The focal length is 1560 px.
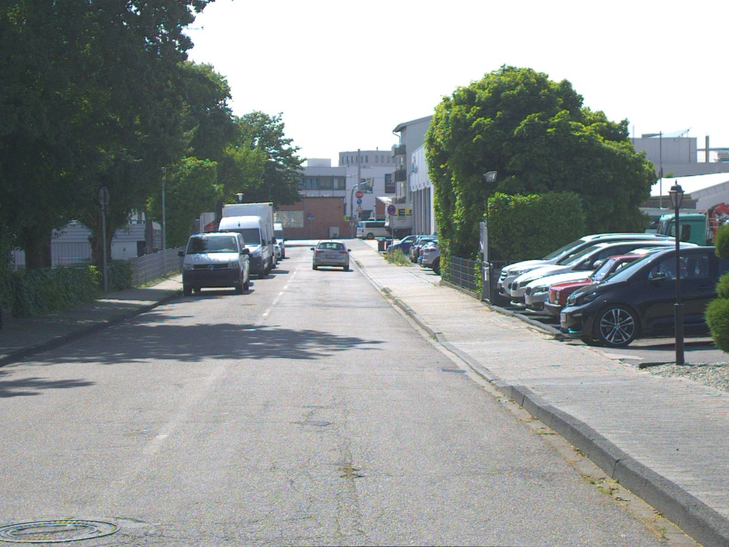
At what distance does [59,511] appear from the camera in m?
9.15

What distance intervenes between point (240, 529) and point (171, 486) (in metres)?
1.66

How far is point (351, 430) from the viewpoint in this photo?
44.2 ft

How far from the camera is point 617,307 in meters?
25.0

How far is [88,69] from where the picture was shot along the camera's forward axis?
1240 inches

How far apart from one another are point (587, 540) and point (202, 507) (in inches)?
89.8

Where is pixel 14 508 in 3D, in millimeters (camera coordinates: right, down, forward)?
(-2055, 1369, 9196)

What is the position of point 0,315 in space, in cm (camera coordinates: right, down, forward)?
(-684, 78, 2946)

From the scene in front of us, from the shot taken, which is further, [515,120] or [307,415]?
[515,120]

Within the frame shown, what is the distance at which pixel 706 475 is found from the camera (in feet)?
33.3

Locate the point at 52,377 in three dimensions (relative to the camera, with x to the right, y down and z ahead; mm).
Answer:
(-3940, 1299, 19765)

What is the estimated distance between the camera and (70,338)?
89.9 feet

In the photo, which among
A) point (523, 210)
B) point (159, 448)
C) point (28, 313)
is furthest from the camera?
point (523, 210)

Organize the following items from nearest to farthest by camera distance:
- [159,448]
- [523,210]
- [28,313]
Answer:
[159,448], [28,313], [523,210]

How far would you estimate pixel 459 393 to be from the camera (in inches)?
680

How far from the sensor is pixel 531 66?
44932 millimetres

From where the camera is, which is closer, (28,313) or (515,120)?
(28,313)

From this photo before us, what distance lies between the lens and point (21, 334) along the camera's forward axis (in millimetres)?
28052

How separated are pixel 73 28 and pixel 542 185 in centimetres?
1500

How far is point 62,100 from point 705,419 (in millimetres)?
22468

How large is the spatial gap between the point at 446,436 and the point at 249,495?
375cm

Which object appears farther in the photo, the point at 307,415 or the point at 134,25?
the point at 134,25

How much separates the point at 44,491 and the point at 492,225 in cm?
3347
